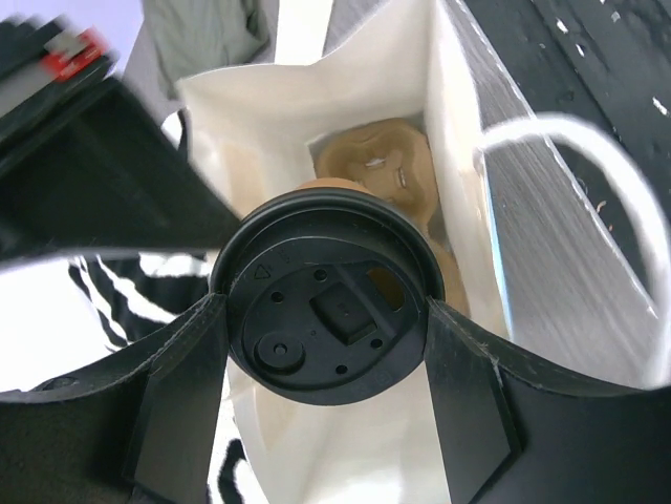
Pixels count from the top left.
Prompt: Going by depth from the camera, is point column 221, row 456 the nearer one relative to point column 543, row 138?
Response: No.

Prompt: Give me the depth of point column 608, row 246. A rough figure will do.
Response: 33 centimetres.

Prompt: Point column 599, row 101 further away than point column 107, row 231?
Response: Yes.

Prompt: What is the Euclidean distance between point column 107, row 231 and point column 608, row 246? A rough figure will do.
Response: 36 centimetres.

